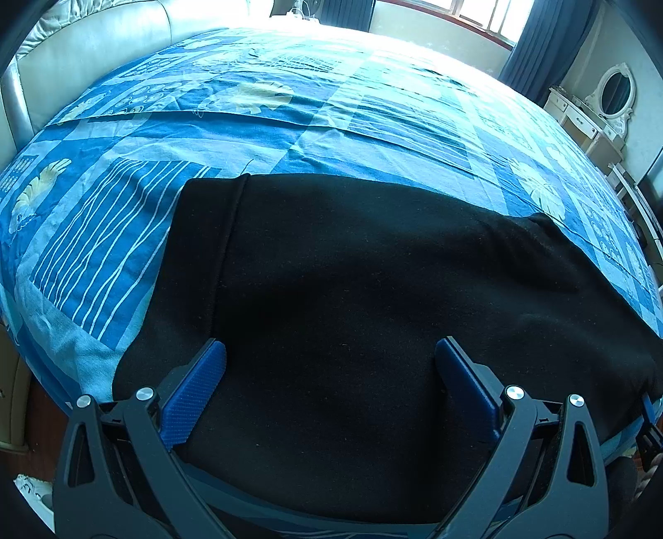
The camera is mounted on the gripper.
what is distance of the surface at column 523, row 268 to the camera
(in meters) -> 0.147 meters
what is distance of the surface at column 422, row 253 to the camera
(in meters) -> 0.130 meters
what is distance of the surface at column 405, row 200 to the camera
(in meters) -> 0.148 meters
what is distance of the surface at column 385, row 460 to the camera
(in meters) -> 0.089 meters
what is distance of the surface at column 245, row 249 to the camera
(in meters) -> 0.123 meters
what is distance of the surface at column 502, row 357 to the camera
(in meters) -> 0.118 meters
